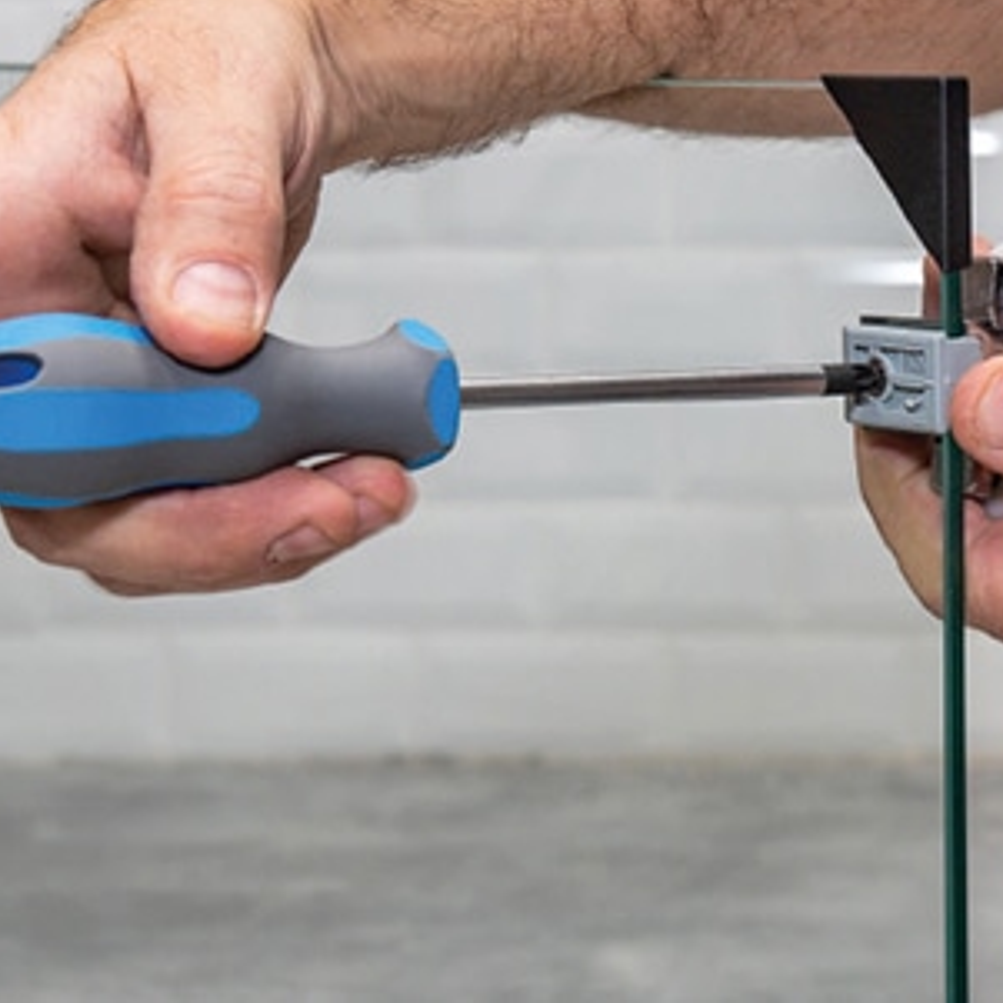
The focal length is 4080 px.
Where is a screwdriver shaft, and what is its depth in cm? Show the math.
Location: (674, 388)
Edges: (464, 394), (881, 378)
Size in pixels = sqrt((881 - 464)^2 + (394 - 378)^2) = 417 px
Real size: about 8.3 cm
Depth = focal length * real size / size in pixels = 4080 * 8.3 / 417 = 81.2 cm
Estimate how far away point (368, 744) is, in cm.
85.2
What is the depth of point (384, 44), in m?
0.933
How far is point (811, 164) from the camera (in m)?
0.815
